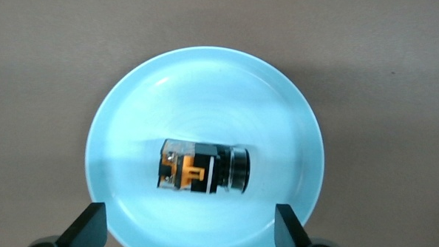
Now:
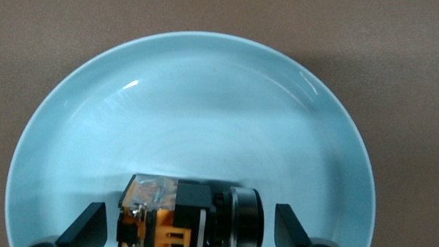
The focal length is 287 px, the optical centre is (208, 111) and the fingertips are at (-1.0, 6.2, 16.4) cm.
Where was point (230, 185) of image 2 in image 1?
[230, 146]
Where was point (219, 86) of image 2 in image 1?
[223, 82]
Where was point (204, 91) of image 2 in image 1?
[213, 84]
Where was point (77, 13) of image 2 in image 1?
[131, 32]
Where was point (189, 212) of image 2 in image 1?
[203, 158]
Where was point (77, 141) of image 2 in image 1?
[129, 116]
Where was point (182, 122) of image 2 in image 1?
[199, 105]
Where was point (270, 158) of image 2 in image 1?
[257, 132]
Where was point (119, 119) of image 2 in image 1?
[157, 102]
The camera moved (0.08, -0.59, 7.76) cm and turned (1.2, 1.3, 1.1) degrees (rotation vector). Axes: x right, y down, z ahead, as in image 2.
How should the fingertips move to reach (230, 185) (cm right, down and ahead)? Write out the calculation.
Match in image 1: (230, 146)
Lens distortion: small
Without the rotation = (230, 146) rotated by (-1.2, -1.3, -1.1) degrees = (224, 152)
Shift in y = 152 - 185 = -33 px
Pixels from centre = 152 - 111 = 41 px
Depth = (focal length · move down - pixels from centre · move ahead) / shift = (287 · (-0.59) - 41 · 7.76) / (-33) = (-169.33 - 318.16) / (-33) = -487.49 / (-33) = 14.8 cm
Right of the camera = (x - centre x) · depth / focal length = (230 - 208) · 14.8 / 287 = 1.1 cm
Down from the camera = (y - centre y) · depth / focal length = (185 - 111) · 14.8 / 287 = 3.8 cm
From the fingertips = (right, down, depth) - fingertips = (1.1, 3.8, 14.8) - (-1.0, 6.2, 16.4) = (2.1, -2.4, -1.6) cm
Would the fingertips close on that exact spot? no
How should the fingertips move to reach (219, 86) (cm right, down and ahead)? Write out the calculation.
Match in image 1: (223, 82)
Lens distortion: small
Without the rotation = (223, 82) rotated by (-1.2, -1.3, -1.1) degrees = (216, 88)
Shift in x = 216 - 219 = -3 px, too small to triangulate
Depth by eye ≈ 14.6 cm
Right of the camera = (x - centre x) · depth / focal length = (219 - 208) · 14.6 / 287 = 0.6 cm
Down from the camera = (y - centre y) · depth / focal length = (86 - 111) · 14.6 / 287 = -1.3 cm
From the fingertips = (right, down, depth) - fingertips = (0.6, -1.3, 14.6) - (-1.0, 6.2, 16.4) = (1.6, -7.5, -1.8) cm
Would the fingertips close on that exact spot? no
